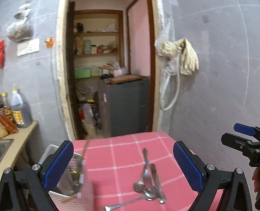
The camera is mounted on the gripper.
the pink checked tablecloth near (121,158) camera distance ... 40 cm
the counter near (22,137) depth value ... 44 cm
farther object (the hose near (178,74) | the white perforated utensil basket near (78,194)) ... the hose
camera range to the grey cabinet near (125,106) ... 127 cm
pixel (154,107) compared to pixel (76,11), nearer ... pixel (154,107)
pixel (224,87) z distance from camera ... 51 cm
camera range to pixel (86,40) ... 171 cm
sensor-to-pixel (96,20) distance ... 166 cm
